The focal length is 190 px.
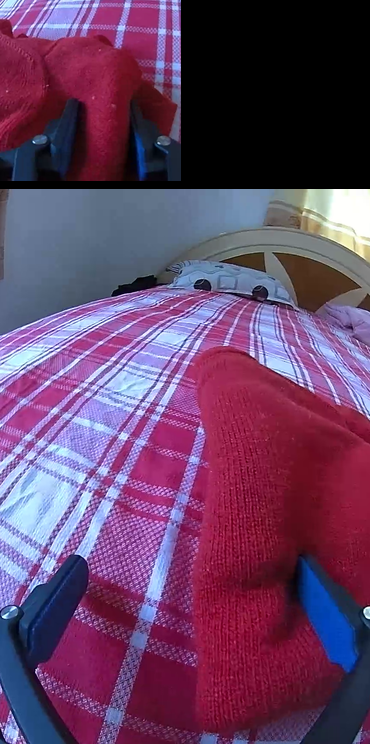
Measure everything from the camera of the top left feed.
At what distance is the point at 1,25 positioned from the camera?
19.3 centimetres

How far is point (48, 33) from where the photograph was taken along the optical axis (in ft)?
0.696

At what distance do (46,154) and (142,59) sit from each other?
0.111m

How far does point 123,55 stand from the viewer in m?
0.124

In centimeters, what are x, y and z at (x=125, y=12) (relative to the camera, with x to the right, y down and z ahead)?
(3.8, -8.4, 18.9)

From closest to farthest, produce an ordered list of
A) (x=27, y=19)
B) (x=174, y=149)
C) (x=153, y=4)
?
(x=174, y=149), (x=153, y=4), (x=27, y=19)

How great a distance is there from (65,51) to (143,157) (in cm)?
9.4

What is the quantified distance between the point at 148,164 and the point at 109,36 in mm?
136

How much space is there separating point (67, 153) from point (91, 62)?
6.3 centimetres

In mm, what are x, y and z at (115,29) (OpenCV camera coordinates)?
(25, -62, 180)

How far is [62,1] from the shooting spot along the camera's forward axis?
0.245 metres

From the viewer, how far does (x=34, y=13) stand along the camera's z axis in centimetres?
25.6

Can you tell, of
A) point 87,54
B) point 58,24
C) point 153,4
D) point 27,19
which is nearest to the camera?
point 87,54

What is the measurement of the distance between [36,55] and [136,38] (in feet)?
0.301

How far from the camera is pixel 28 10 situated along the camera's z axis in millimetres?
269

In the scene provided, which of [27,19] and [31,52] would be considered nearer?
[31,52]

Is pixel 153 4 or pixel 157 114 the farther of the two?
pixel 153 4

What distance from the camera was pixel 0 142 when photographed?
3.80 inches

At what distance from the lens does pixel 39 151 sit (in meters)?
0.078

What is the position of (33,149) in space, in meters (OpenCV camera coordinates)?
(-0.025, 0.027, 0.078)

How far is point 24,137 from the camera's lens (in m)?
0.103

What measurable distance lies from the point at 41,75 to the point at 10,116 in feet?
0.122

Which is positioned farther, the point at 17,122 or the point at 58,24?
the point at 58,24
